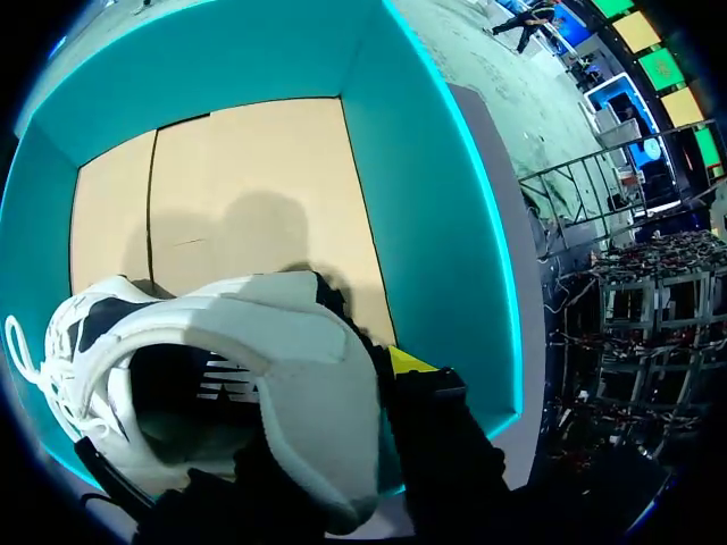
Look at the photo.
* **range to the surface at (243, 215) (mm):** 182
* **camera range to the surface at (325, 143) (mm):** 213
* **the surface at (443, 101) or the surface at (315, 98) nearer camera:** surface at (443, 101)
